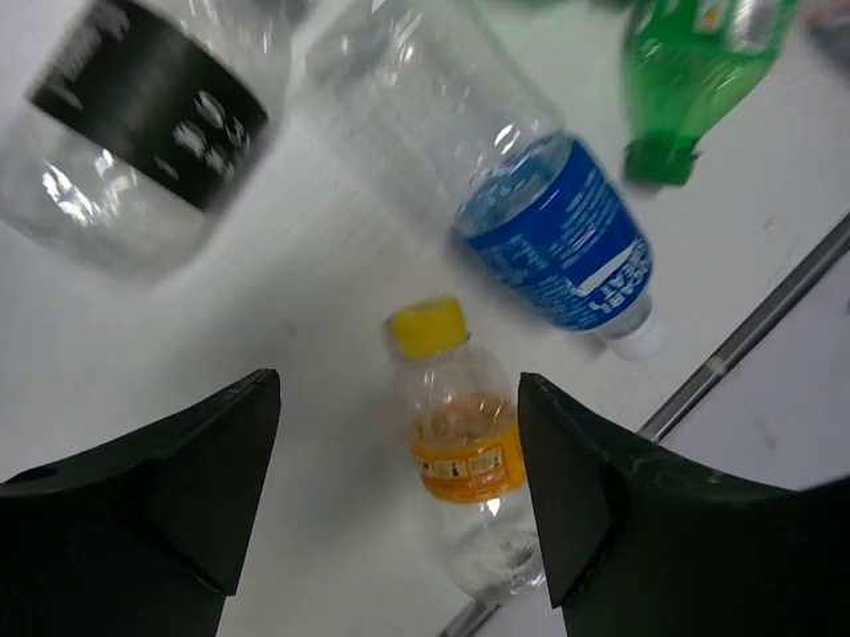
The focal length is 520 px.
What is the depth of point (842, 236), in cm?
35.0
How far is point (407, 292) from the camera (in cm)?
25.6
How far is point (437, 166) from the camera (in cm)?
24.7
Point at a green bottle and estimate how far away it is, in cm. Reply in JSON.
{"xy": [697, 53], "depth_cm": 23.4}
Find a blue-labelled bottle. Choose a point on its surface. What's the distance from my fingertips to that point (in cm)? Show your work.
Where the fingertips would meet: at (396, 382), depth ≈ 14.9 cm
Blue-labelled bottle: at (438, 116), depth ≈ 24.2 cm
Forward = object depth − fingertip depth = 24.2 − 14.9 = 9.3 cm
Right of the fingertips ≈ 1.7 cm
Down from the fingertips ≈ -11.3 cm
Total distance = √(forward² + right² + down²) = √(9.3² + 1.7² + (-11.3)²) = 14.7 cm
